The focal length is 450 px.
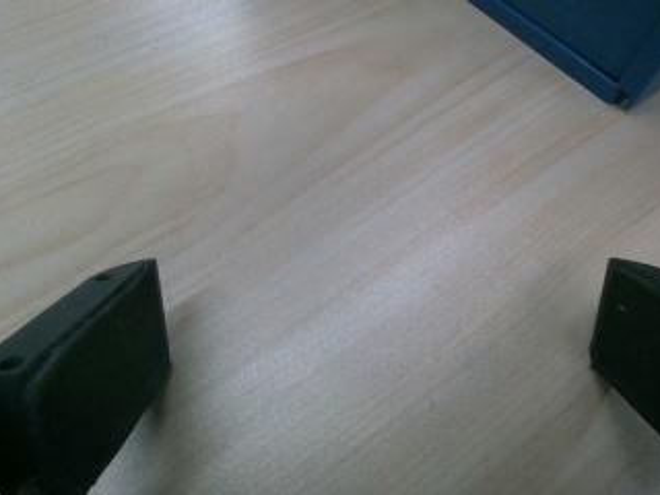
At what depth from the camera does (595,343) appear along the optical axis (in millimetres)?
94

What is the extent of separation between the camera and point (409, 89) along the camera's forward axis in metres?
0.135

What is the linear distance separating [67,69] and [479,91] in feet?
0.423

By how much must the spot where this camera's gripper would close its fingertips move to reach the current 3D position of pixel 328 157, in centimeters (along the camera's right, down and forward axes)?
(-1.0, -3.2, 1.1)

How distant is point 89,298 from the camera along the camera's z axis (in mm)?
70

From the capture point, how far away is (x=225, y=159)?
4.90 inches

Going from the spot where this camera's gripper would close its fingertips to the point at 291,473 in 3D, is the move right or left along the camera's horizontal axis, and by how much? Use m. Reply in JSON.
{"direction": "left", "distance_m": 0.018}

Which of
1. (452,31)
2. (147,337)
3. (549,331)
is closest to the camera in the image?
(147,337)

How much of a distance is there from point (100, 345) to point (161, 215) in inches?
2.19

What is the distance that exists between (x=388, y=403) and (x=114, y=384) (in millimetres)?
54

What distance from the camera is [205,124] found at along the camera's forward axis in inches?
5.12

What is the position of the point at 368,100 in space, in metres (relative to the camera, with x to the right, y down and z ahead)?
(0.011, -0.044, 0.134)

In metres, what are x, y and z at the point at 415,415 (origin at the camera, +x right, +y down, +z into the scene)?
(0.018, 0.035, 0.094)

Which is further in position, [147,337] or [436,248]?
[436,248]

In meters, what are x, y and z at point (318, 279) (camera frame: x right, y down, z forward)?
(-0.003, 0.008, 0.108)

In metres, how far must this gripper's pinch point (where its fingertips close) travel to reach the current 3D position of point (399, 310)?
0.013

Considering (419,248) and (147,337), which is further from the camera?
(419,248)

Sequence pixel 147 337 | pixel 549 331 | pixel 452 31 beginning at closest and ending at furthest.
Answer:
pixel 147 337, pixel 549 331, pixel 452 31

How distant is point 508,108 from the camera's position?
131 mm

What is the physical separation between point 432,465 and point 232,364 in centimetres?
4.7

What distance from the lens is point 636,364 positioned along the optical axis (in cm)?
7.5

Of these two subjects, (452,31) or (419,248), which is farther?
(452,31)

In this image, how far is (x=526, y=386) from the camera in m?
0.096

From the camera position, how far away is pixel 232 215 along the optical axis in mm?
116

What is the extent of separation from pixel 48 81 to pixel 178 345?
0.099 metres

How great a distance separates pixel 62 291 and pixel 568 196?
0.425ft

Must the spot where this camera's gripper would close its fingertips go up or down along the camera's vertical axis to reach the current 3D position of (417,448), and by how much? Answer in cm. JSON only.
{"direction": "down", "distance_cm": 3.3}
